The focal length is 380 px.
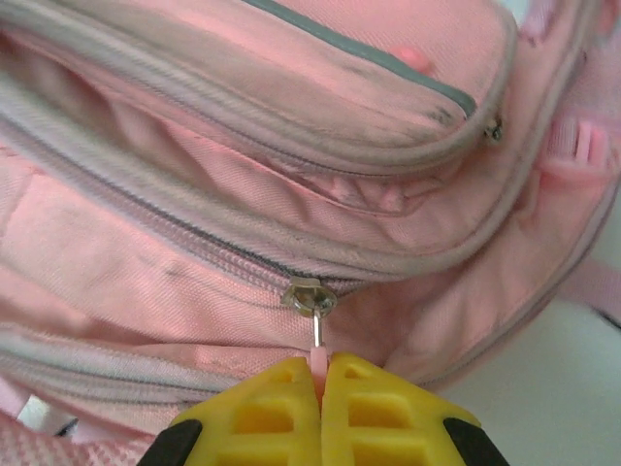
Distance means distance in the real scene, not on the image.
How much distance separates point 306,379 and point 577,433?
177 millimetres

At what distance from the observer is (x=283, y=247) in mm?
93

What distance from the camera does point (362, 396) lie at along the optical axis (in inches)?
2.79

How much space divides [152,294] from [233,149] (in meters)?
0.044

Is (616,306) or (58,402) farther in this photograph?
(616,306)

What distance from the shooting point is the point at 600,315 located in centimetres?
20.3

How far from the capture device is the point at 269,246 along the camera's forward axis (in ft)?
0.306

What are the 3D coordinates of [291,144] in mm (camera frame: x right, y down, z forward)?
(-5, -23, 97)

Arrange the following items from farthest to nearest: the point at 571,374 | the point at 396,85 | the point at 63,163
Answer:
1. the point at 571,374
2. the point at 396,85
3. the point at 63,163

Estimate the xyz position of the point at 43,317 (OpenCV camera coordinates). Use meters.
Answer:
(-0.075, 0.023, 0.107)

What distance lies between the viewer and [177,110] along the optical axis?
100 millimetres

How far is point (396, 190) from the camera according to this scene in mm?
112

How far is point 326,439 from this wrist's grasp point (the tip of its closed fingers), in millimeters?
35

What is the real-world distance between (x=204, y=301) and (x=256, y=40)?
3.14 inches

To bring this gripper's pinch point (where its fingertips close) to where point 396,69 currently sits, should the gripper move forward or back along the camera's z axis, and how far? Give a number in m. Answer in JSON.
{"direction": "forward", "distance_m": 0.025}

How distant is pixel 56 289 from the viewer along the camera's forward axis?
10.8 cm

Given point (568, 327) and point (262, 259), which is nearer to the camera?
point (262, 259)

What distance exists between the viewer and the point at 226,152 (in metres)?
0.101

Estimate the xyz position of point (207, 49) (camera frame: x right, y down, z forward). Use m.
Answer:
(-0.030, -0.054, 0.110)

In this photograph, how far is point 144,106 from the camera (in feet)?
0.336

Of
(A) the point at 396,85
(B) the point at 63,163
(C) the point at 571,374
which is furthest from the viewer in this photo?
(C) the point at 571,374

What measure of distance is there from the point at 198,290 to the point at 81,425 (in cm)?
5.5

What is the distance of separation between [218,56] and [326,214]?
5.4cm

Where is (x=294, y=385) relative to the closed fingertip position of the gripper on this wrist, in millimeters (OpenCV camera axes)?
(-5, -5, -18)

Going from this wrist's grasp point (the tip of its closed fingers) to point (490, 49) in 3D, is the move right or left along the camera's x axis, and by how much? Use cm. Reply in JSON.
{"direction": "right", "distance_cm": 6.4}

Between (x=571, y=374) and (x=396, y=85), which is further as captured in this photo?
(x=571, y=374)

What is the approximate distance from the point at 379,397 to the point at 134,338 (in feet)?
0.230
